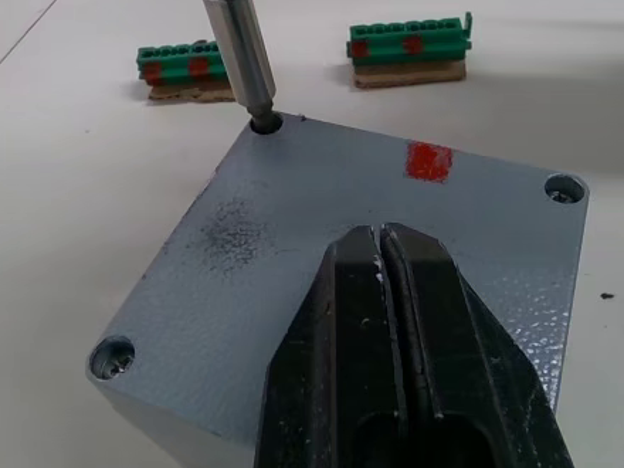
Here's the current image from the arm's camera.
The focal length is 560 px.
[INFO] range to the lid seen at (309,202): 4.4 inches
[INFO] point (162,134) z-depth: 8.6 inches
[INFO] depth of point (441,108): 8.2 inches
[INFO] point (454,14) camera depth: 9.6 inches
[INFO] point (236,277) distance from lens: 4.2 inches
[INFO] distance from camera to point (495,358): 2.6 inches
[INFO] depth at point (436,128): 8.0 inches
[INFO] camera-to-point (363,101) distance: 8.5 inches
